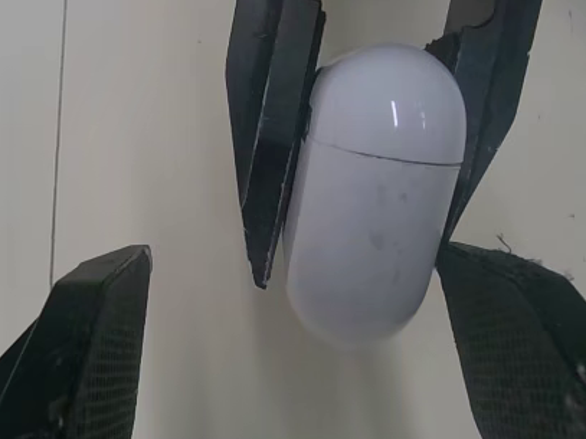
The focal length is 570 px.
- So how long's the earbud case?
- 0.048 metres
- How broad is the earbud case?
- 0.025 metres
- Give me the depth of the earbud case.
- 0.083 metres
